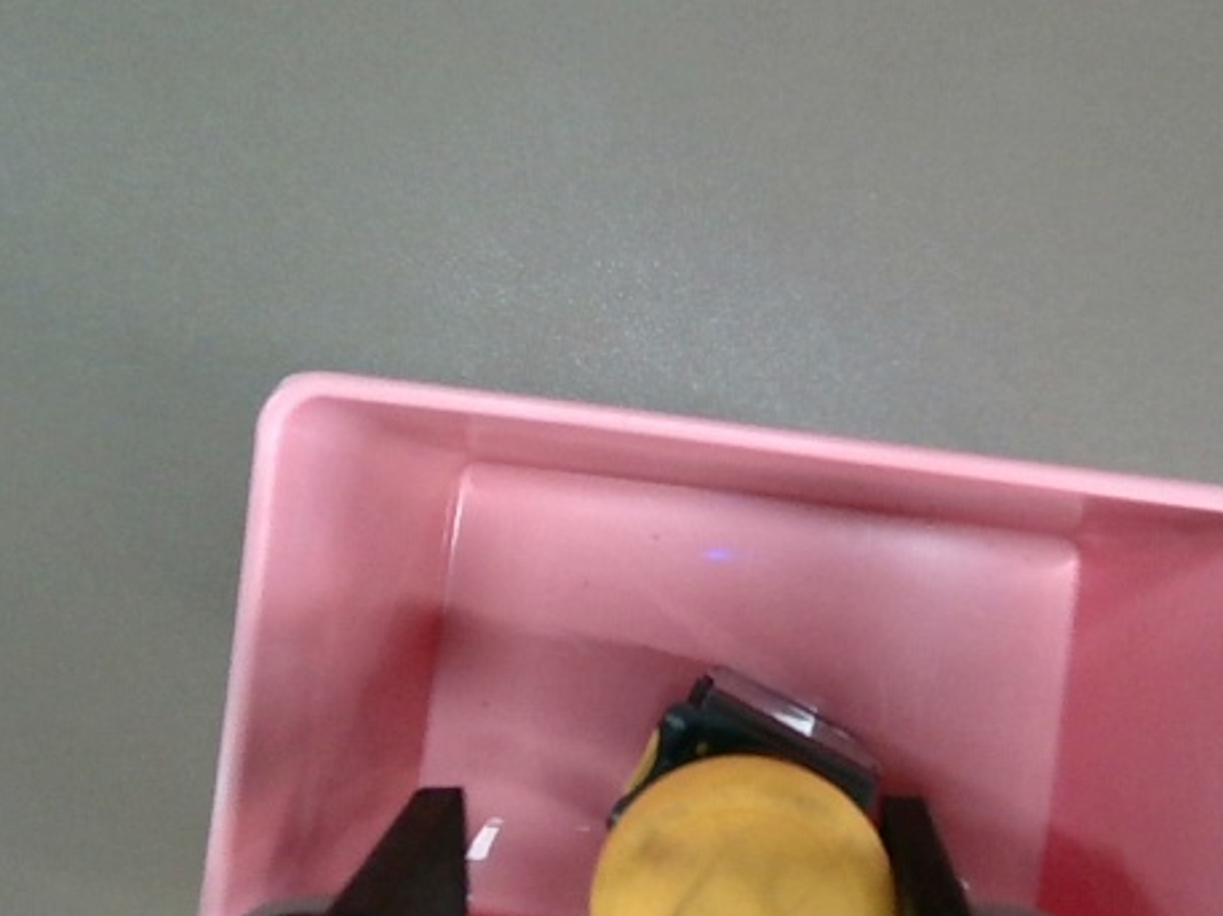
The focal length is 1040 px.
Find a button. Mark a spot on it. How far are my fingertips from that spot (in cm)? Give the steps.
Where the fingertips would meet: at (678, 845), depth ~ 16.4 cm
Button: at (741, 903), depth ~ 12.6 cm
Ahead = object depth - fingertip depth = 12.6 - 16.4 = -3.8 cm
Right of the fingertips ~ 1.0 cm
Down from the fingertips ~ -0.6 cm
Straight-line distance = sqrt(ahead**2 + right**2 + down**2) = sqrt((-3.8)**2 + 1.0**2 + (-0.6)**2) = 4.0 cm
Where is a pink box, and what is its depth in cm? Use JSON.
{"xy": [767, 452], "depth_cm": 14.9}
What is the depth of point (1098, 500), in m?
0.153
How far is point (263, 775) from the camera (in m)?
0.145
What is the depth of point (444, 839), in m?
0.147
